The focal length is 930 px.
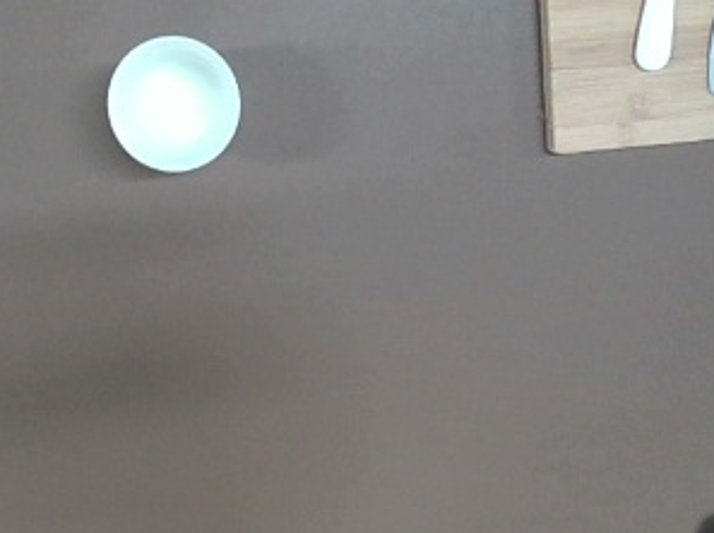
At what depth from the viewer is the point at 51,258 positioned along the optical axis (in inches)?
24.15

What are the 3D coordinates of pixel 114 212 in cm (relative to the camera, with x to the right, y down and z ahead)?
(-16.3, -3.6, 61.2)

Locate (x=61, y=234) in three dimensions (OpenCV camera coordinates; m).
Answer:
(-0.199, -0.022, 0.611)

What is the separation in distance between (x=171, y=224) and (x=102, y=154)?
0.065m

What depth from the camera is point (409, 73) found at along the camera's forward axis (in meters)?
0.615

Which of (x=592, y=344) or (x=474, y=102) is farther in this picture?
(x=592, y=344)

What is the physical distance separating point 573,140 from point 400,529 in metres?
0.300

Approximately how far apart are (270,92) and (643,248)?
0.277 meters

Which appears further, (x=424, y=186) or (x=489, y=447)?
(x=489, y=447)

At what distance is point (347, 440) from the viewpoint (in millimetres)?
661

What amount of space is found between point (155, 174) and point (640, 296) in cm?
34.5

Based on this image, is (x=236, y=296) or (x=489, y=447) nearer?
(x=236, y=296)

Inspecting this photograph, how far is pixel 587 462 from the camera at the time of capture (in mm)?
683

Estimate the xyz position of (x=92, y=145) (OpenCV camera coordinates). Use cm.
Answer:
(-17.5, -8.0, 60.2)

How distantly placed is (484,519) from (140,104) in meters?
0.383

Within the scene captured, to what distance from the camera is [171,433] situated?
2.120 ft

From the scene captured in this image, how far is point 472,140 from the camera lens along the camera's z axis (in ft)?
2.060

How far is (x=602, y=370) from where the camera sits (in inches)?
26.39

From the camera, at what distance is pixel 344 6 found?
0.602m

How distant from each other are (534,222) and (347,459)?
0.694 feet

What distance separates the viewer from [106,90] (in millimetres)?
595
